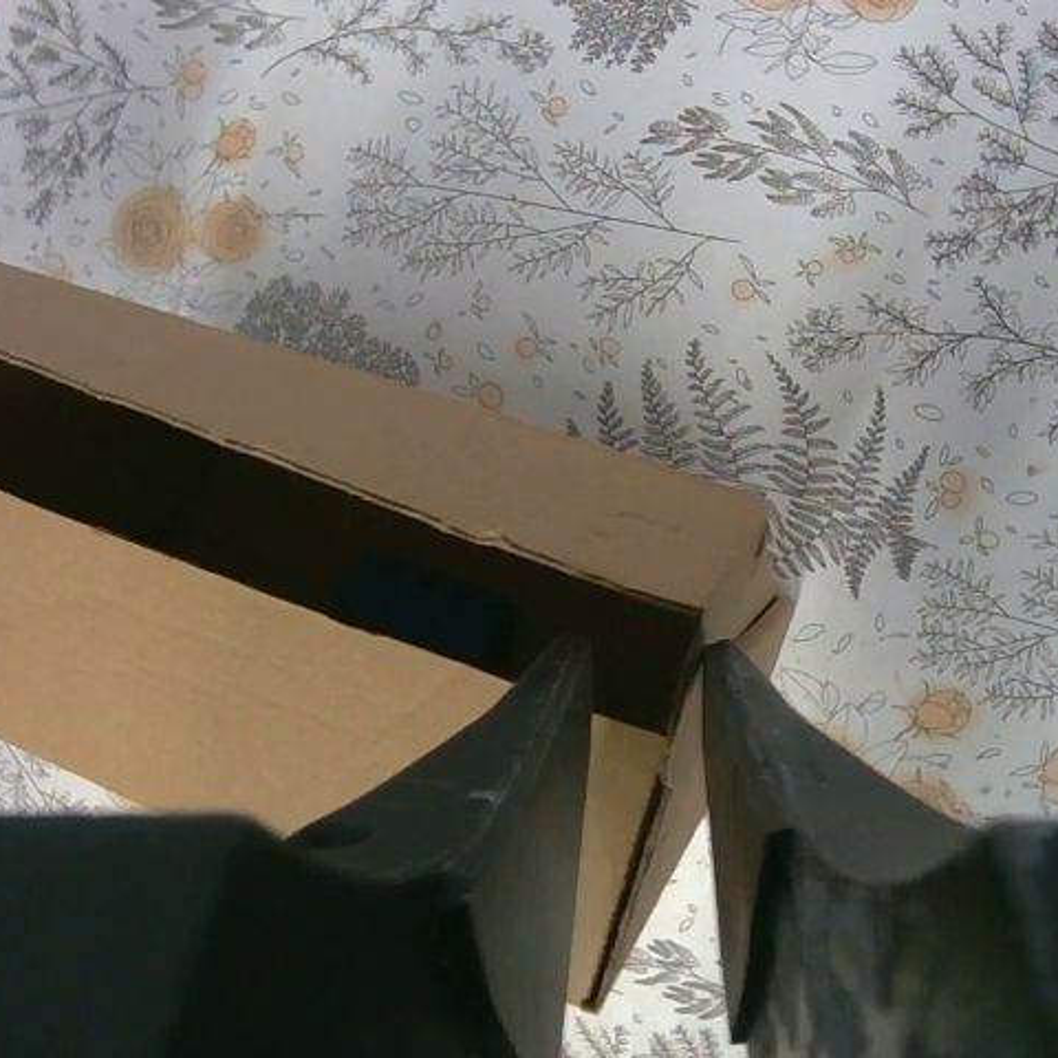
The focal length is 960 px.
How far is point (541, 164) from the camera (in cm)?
38.1
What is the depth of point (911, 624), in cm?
35.0
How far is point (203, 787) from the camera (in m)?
0.200
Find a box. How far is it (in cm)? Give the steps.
Location: (137, 594)
Edges: (83, 774), (274, 348)
Apparent size = sqrt((274 - 83)^2 + (774 - 348)^2) = 467 px
Physical size ≈ 10.3 cm
Depth = focal length * physical size / apparent size = 960 * 10.3 / 467 = 21.2 cm
